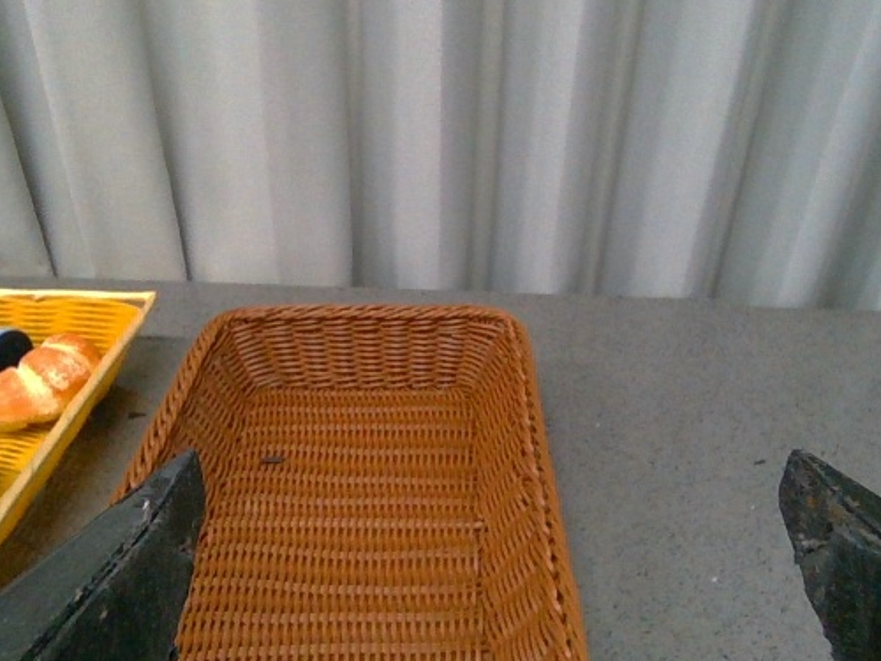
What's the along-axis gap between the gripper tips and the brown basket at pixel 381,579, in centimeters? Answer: 19.5 cm
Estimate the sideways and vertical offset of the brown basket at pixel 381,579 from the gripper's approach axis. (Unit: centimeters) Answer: Left by 3.1 cm and down by 26.5 cm
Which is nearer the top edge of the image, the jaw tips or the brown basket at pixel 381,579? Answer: The jaw tips
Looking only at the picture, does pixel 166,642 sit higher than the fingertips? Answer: No
